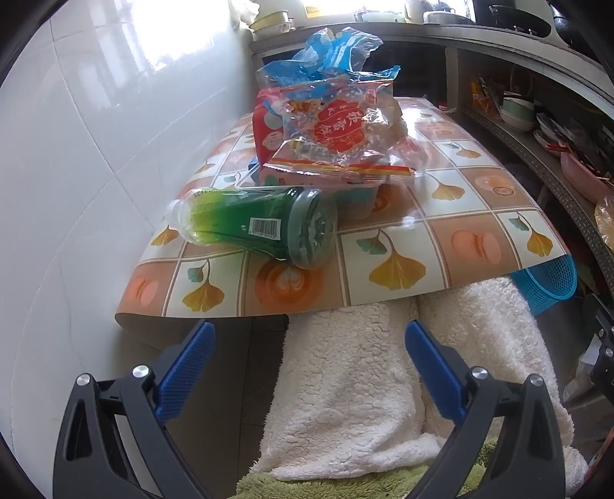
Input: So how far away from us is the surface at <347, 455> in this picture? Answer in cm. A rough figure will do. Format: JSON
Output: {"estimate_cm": 12}
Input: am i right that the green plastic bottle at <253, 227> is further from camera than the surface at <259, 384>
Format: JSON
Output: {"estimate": false}
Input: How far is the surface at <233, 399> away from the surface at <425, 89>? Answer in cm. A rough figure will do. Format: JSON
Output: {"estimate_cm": 186}
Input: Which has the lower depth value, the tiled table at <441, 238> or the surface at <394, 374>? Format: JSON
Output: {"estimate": "surface at <394, 374>"}
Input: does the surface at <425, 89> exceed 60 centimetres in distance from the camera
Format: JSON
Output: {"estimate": true}
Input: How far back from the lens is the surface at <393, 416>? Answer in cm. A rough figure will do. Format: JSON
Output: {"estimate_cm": 13}
